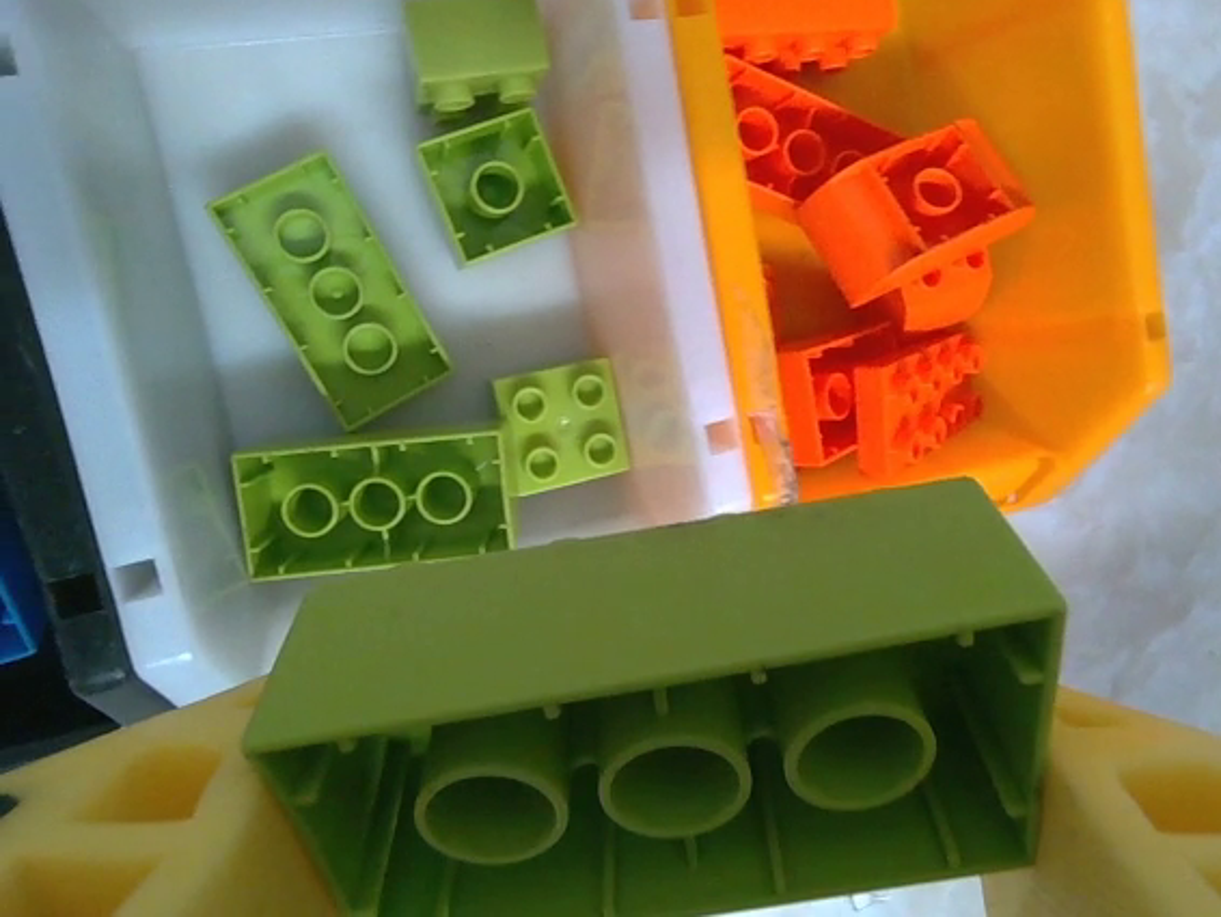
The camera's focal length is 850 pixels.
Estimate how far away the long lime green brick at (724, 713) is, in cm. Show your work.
Actual span ≈ 6.5 cm
Endpoints: (269, 783), (1056, 663)
Span in pixels = √((1056 - 269)² + (783 - 663)²) = 796 px
Depth = focal length × actual span / span in pixels = 850 × 6.5 / 796 = 6.9 cm
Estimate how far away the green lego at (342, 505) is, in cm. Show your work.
Actual span ≈ 6.3 cm
Endpoints: (241, 519), (504, 485)
Span in pixels = √((504 - 241)² + (519 - 485)²) = 265 px
Depth = focal length × actual span / span in pixels = 850 × 6.3 / 265 = 20.2 cm
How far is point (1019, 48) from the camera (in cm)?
22.9
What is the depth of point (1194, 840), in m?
0.060
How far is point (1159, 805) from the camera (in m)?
0.067
